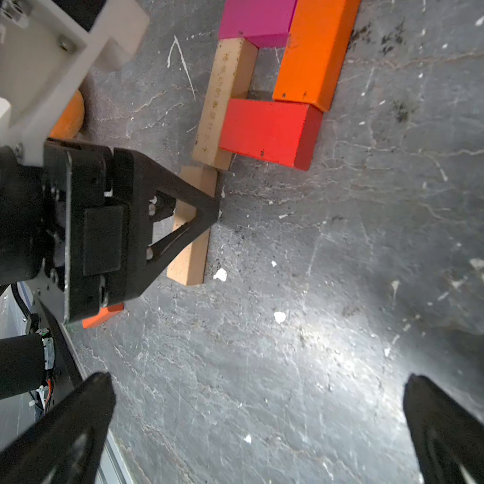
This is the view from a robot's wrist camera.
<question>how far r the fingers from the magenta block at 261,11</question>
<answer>My estimate: 18.1 cm.</answer>
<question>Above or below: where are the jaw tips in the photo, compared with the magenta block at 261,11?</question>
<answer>In the photo, the jaw tips are below the magenta block at 261,11.</answer>
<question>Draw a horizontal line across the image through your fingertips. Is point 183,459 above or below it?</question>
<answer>In the image, point 183,459 is below the fingertips.</answer>
